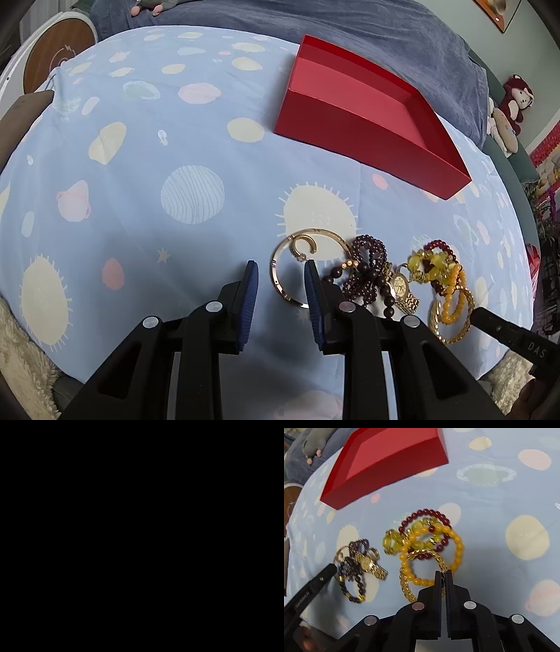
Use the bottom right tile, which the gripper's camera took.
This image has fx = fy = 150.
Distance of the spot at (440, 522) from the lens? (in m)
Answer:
0.165 meters.
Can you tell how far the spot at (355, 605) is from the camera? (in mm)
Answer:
185 millimeters.
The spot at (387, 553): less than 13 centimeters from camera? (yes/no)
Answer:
No.
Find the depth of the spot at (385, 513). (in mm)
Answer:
209 millimeters.
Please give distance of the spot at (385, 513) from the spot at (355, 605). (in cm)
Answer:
13.6 centimeters.
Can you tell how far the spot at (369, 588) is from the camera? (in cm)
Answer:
18.2 centimeters.
